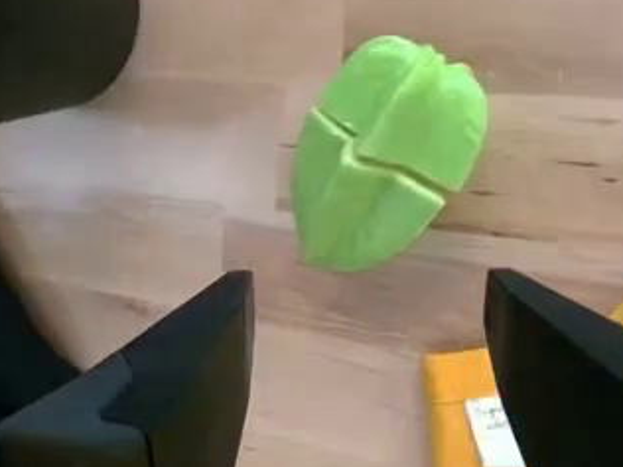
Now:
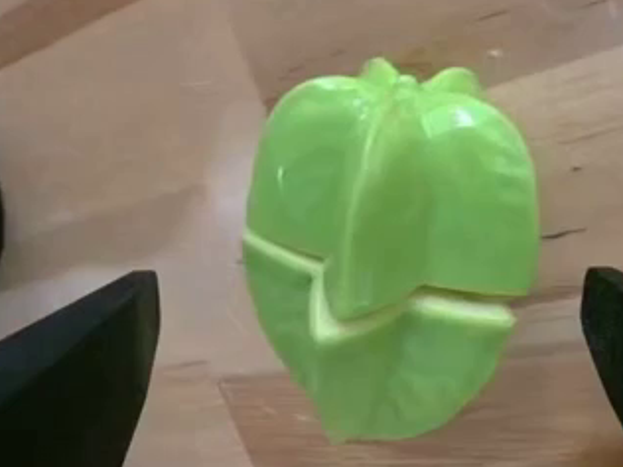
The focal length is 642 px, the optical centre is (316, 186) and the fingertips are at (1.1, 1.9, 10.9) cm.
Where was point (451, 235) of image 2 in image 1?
[431, 145]
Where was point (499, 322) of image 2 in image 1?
[436, 201]
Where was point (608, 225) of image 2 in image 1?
[512, 196]
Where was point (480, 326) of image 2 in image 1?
[426, 200]
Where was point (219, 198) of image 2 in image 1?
[287, 99]
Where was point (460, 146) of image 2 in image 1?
[455, 97]
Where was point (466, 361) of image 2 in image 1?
[406, 222]
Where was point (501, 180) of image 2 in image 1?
[468, 121]
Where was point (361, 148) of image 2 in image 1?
[404, 77]
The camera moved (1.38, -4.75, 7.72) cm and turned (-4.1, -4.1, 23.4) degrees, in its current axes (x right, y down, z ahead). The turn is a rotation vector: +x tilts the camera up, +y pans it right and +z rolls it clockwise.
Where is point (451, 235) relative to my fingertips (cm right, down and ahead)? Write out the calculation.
In image 1: (431, 145)
Lens distortion: small
Without the rotation = (431, 145) rotated by (4.1, 4.1, -23.4) degrees = (443, 46)
Disparity in y = 46 - 235 = -189 px
Pixels from centre = 46 - 186 = -140 px
Depth = (focal length × move down - pixels from centre × move ahead) / disparity = (642 × (-4.75) - (-140) × 7.72) / (-189) = (-3049.5 - (-1080.8)) / (-189) = -1968.7 / (-189) = 10.4 cm
Right of the camera = (x - centre x) × depth / focal length = (451 - 316) × 10.4 / 642 = 2.2 cm
Down from the camera = (y - centre y) × depth / focal length = (235 - 186) × 10.4 / 642 = 0.8 cm
From the fingertips = (right, down, depth) - fingertips = (2.2, 0.8, 10.4) - (1.1, 1.9, 10.9) = (1.1, -1.1, -0.5) cm
Between the fingers? maybe
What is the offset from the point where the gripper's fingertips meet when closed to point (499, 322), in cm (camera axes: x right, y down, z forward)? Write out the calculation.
In image 1: (436, 201)
Lens distortion: small
Without the rotation = (436, 201) rotated by (4.1, 4.1, -23.4) degrees = (470, 97)
Disparity in y = 97 - 322 = -225 px
Pixels from centre = 97 - 186 = -89 px
Depth = (focal length × move down - pixels from centre × move ahead) / disparity = (642 × (-4.75) - (-89) × 7.72) / (-225) = (-3049.5 - (-687.08)) / (-225) = -2362.42 / (-225) = 10.5 cm
Right of the camera = (x - centre x) × depth / focal length = (499 - 316) × 10.5 / 642 = 3.0 cm
Down from the camera = (y - centre y) × depth / focal length = (322 - 186) × 10.5 / 642 = 2.2 cm
From the fingertips = (right, down, depth) - fingertips = (3.0, 2.2, 10.5) - (1.1, 1.9, 10.9) = (1.9, 0.3, -0.4) cm
Between the fingers? yes
